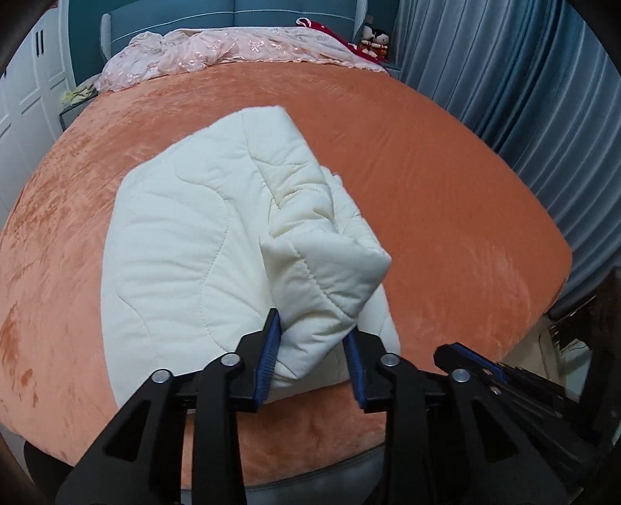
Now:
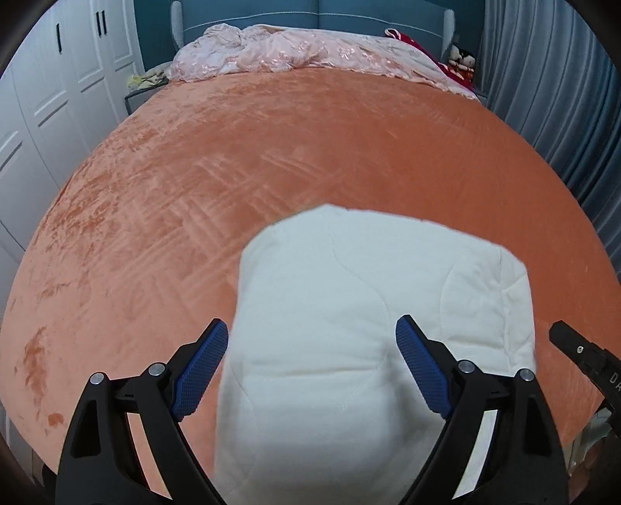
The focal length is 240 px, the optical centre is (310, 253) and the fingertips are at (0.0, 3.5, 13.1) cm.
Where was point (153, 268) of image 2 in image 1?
[96, 228]
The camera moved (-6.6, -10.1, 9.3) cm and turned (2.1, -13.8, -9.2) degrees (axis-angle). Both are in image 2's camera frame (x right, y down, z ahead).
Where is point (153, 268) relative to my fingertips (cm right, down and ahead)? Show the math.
In image 1: (96, 228)
Lens distortion: too large to triangulate
Depth ≈ 26.5 cm
Right of the camera ≈ -20.6 cm
Down from the camera ≈ 2.0 cm
From the fingertips = (right, down, depth) - fingertips = (-20.6, 2.0, 26.5) - (0.0, 3.5, 13.1) = (-20.6, -1.5, 13.4) cm
Would the fingertips close on that exact spot? no
